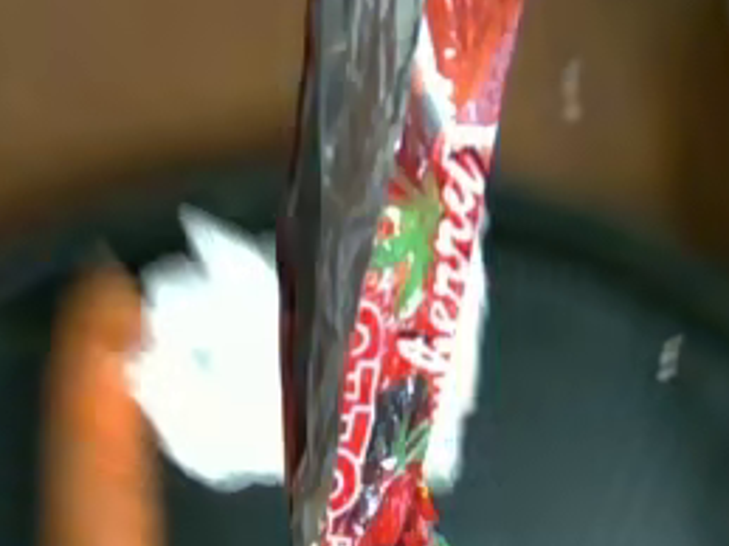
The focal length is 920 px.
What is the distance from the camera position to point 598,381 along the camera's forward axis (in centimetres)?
25.5

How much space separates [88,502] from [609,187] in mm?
170

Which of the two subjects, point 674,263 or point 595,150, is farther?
point 595,150

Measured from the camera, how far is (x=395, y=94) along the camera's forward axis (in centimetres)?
8.8

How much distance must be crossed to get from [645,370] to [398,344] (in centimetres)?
18.2

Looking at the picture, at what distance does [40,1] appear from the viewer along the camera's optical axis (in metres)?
0.252

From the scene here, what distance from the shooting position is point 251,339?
21.8 centimetres

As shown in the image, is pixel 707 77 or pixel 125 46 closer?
pixel 125 46

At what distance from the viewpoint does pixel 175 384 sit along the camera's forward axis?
212 millimetres

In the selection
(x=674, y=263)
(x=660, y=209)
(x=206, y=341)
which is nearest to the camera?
(x=206, y=341)

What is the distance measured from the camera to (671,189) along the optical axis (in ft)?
0.911

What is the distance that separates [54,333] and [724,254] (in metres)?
0.192

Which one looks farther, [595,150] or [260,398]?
[595,150]

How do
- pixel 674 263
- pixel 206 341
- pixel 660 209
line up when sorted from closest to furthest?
pixel 206 341, pixel 674 263, pixel 660 209

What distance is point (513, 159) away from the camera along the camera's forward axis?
26.9 cm

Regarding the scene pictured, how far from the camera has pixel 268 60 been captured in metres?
0.261

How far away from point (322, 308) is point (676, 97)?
0.227 metres

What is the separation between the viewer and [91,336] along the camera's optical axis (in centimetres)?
21.0

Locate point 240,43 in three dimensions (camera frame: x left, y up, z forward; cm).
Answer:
(3.5, 6.5, 26.1)

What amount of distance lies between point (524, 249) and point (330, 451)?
0.169 m

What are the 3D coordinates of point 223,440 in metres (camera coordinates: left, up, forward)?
(0.034, -0.041, 0.218)

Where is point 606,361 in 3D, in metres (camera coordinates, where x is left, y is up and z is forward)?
(-0.067, -0.025, 0.256)
